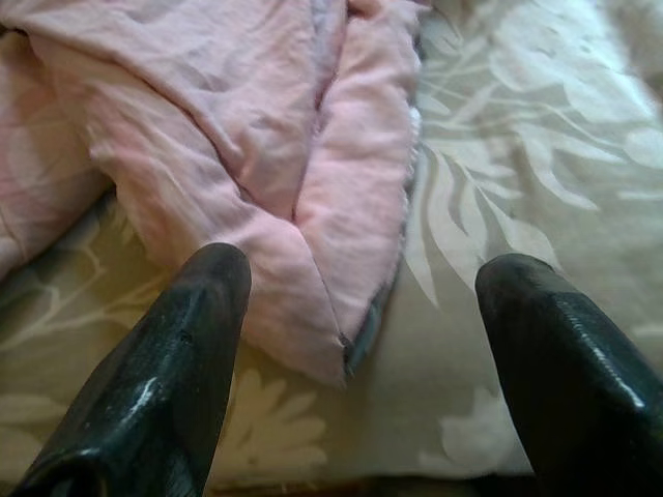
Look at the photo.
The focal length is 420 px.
Question: Is the separation between point (x=54, y=40) and the camera under 30 centimetres? True or false?
Answer: true

Question: Is the separation between point (x=357, y=146) and the camera under 10 centimetres? True or false?
Answer: false

Question: Is the separation between point (x=256, y=458) and the camera under 8.4 centimetres? True or false?
Answer: false

